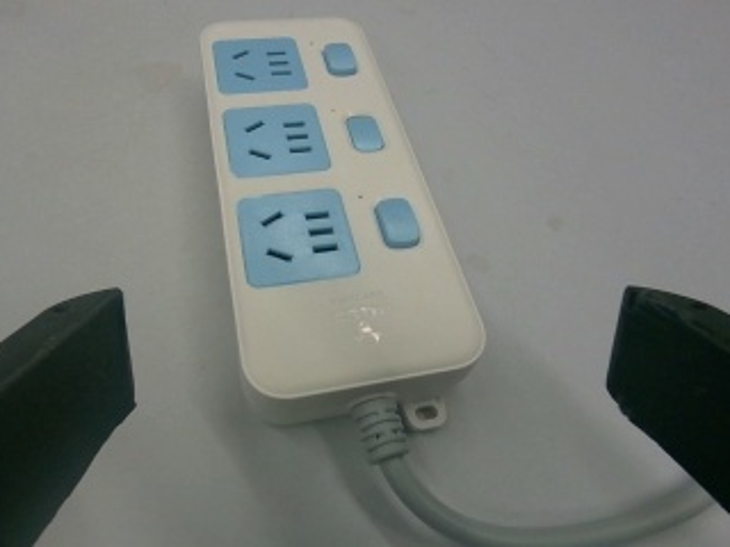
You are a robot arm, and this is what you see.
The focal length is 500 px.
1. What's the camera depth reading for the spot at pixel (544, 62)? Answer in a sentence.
In this image, the depth of the spot at pixel (544, 62) is roughly 26.8 cm.
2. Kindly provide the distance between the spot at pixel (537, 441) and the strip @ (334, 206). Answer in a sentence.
The segment joining the spot at pixel (537, 441) and the strip @ (334, 206) has a length of 9.9 cm.
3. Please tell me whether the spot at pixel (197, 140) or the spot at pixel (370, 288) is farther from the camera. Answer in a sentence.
In terms of distance to the camera, between the spot at pixel (197, 140) and the spot at pixel (370, 288) the larger belongs to the spot at pixel (197, 140).
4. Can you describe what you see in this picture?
A power strip with three sockets, each with a switch beside it, lies on a plain pale surface between your two gripper fingers, with its cord curving off to the right.
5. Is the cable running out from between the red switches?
No, the cable comes out of the end of the casing nearest you, and the switches are light blue.
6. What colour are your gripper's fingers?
Very dark, nearly black
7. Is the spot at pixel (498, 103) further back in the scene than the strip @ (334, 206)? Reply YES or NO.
YES
